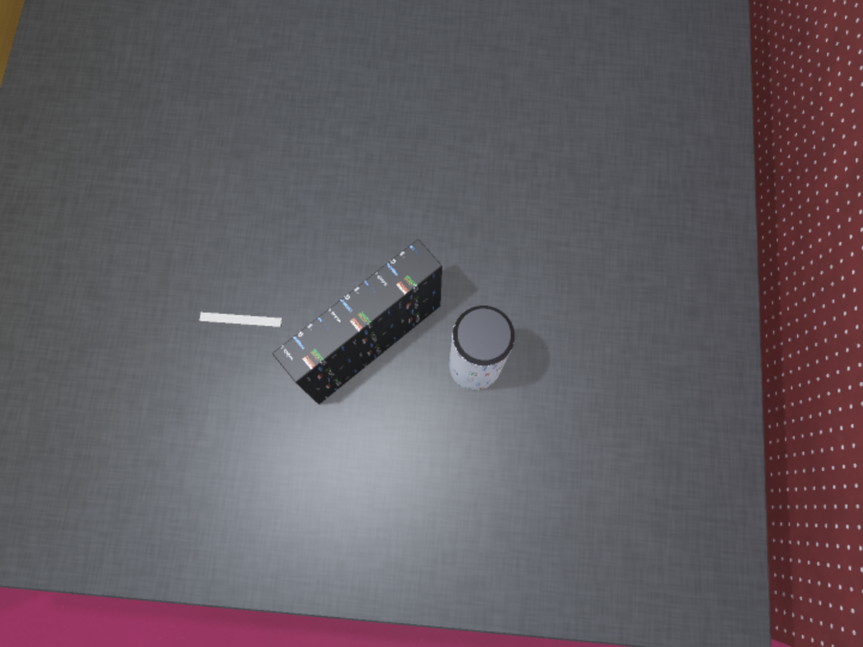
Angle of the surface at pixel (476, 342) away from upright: 90°
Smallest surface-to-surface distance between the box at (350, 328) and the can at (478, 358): 4.4 centimeters
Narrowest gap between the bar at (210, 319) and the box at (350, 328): 5.7 centimeters
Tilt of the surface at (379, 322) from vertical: 1°
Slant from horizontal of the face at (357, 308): 0°
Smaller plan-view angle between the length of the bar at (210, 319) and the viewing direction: 86°
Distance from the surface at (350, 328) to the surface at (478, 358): 11.2 centimeters
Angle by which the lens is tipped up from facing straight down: 15°
